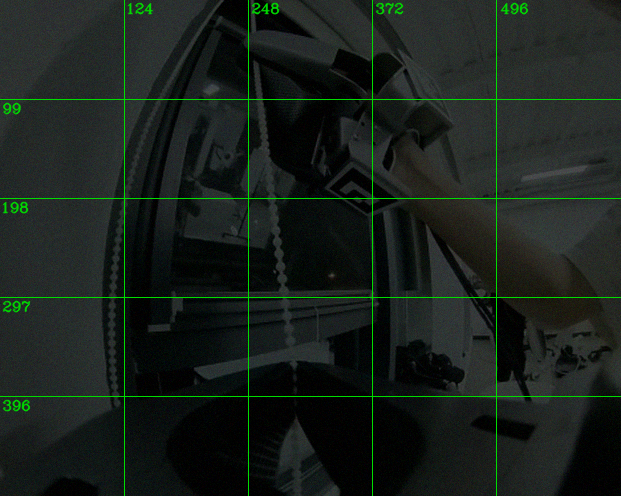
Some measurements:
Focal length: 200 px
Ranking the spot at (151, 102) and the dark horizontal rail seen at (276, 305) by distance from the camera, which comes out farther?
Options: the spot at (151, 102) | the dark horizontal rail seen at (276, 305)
the dark horizontal rail seen at (276, 305)
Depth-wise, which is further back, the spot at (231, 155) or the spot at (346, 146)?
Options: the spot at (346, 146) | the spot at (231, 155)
the spot at (231, 155)
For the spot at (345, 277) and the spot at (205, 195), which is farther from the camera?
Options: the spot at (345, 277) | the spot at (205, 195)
the spot at (345, 277)
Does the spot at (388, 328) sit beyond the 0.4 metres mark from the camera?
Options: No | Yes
Yes
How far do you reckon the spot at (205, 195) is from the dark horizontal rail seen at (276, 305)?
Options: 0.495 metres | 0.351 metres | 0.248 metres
0.248 metres
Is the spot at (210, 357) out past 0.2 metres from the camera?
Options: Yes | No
Yes
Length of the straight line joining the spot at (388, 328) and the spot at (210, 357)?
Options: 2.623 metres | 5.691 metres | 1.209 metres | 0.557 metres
0.557 metres
